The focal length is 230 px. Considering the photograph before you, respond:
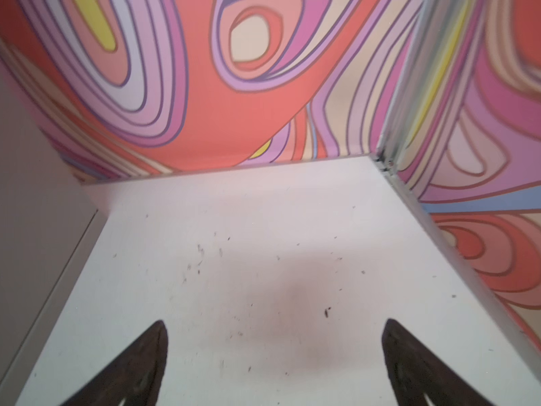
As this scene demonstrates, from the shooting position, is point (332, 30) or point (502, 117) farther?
point (332, 30)

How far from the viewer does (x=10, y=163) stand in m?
0.211

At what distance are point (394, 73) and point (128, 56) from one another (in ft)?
1.349

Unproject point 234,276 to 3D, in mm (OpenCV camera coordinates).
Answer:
(-43, 82, 270)

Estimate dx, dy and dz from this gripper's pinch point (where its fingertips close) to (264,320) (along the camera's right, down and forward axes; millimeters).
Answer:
(-5, 64, 142)

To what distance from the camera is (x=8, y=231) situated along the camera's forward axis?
20.3 centimetres

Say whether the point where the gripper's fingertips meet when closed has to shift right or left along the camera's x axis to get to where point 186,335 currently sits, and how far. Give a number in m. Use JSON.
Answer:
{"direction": "left", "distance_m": 0.083}

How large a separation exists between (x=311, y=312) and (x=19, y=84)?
495 mm

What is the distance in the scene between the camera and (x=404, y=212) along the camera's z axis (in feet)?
1.091

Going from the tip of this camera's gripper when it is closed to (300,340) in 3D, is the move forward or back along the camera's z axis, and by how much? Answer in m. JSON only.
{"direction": "forward", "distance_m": 0.128}

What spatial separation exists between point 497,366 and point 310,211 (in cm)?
23.5

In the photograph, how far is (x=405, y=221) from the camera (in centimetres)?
32.2

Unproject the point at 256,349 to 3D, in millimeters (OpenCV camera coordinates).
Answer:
(-13, 131, 218)

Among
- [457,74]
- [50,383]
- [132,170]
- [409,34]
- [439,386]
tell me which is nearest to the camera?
[439,386]

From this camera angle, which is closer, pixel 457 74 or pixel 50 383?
pixel 50 383

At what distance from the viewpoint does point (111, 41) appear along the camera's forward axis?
0.310 m

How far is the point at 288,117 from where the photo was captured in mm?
407

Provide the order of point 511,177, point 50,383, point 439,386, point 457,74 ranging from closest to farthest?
1. point 439,386
2. point 50,383
3. point 511,177
4. point 457,74

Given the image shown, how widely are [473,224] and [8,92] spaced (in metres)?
0.553

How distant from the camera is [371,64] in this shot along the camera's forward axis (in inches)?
14.36

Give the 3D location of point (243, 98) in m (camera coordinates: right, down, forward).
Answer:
(-0.045, -0.163, 0.376)

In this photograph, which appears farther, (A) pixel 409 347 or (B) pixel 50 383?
(B) pixel 50 383

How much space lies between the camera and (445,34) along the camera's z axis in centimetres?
31.9

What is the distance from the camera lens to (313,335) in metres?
0.226

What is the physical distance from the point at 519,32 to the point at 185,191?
452mm

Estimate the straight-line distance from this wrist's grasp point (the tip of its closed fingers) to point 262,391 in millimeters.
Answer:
145

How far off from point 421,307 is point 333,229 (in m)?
0.125
